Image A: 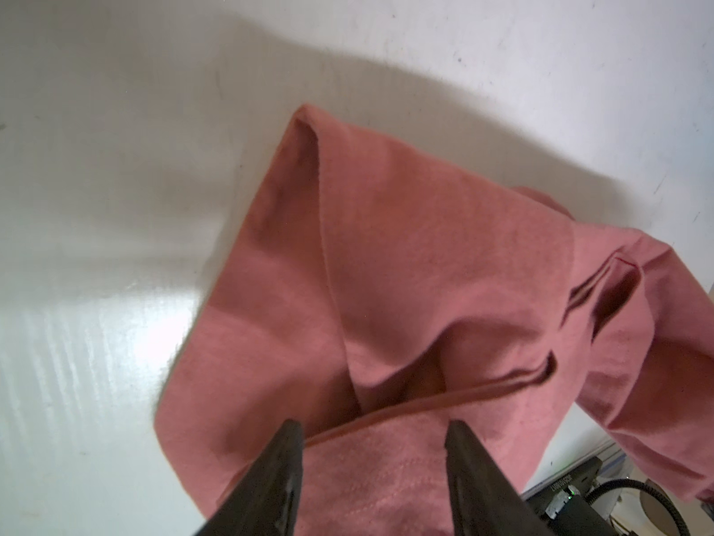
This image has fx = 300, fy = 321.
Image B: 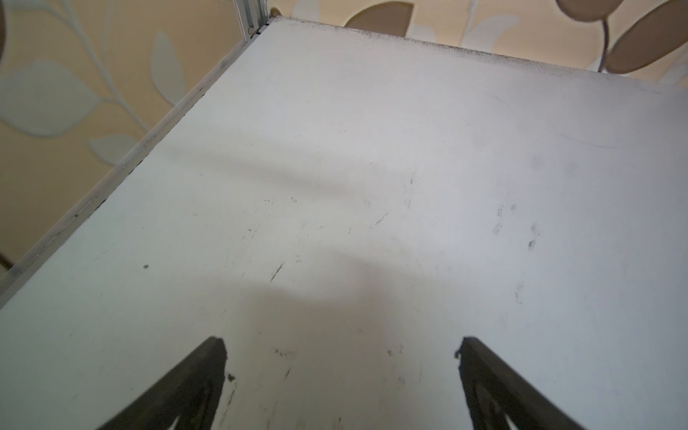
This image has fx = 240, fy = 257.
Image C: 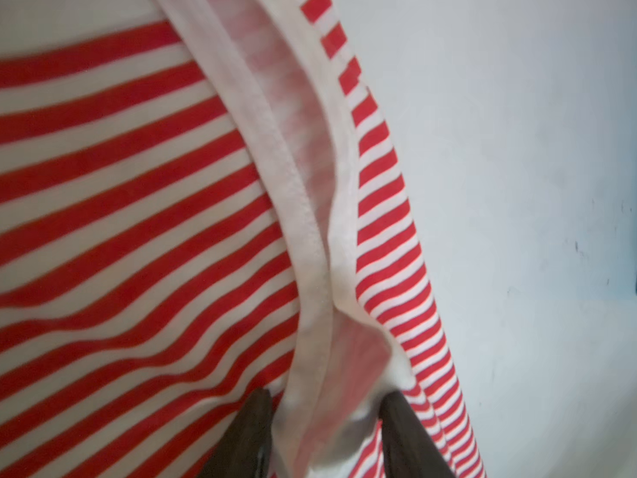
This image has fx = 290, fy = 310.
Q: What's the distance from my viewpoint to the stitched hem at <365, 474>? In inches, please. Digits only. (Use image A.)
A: 4.0
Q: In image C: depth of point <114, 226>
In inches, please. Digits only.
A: 2.7
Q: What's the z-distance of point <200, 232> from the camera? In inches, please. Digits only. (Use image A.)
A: 4.6
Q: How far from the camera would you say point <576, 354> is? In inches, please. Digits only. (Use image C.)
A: 9.6
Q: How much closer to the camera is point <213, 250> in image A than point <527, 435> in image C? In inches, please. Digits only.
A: 3.5
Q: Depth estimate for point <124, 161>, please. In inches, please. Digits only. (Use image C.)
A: 2.7
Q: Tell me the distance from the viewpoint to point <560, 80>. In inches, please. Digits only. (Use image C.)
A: 7.0
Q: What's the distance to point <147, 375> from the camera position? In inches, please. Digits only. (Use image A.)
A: 5.0
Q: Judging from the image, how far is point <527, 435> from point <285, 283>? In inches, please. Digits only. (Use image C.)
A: 9.4
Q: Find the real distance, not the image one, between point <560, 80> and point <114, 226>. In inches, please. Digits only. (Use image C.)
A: 9.7
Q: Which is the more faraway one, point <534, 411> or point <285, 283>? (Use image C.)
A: point <534, 411>
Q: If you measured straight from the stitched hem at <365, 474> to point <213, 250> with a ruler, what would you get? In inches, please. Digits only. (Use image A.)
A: 3.7
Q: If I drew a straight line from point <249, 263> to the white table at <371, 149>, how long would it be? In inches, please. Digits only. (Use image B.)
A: 5.4
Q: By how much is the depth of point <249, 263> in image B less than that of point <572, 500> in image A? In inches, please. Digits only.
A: 7.7
